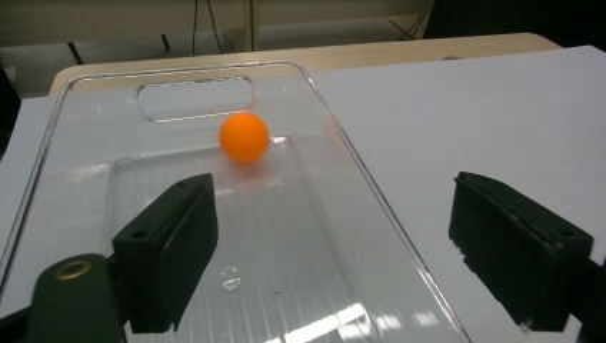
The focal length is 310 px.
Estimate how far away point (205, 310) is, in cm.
18.1
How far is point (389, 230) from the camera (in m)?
0.231
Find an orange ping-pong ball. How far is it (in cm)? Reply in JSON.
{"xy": [245, 132], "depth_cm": 23.1}
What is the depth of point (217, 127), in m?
0.288
